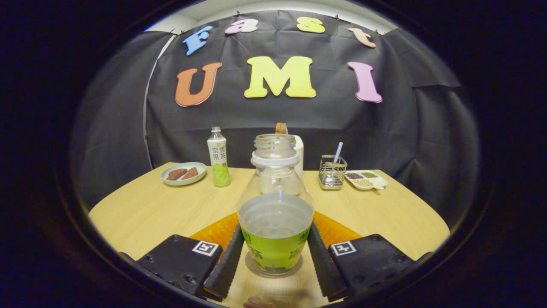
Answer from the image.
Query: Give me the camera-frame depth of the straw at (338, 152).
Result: Its depth is about 45.6 cm.
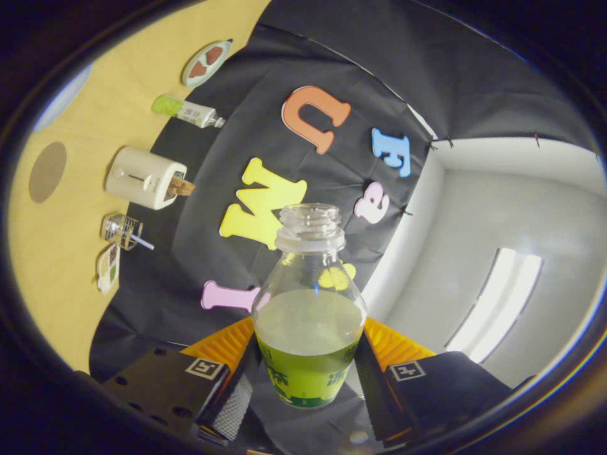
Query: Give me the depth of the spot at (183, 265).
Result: Its depth is about 70.7 cm.
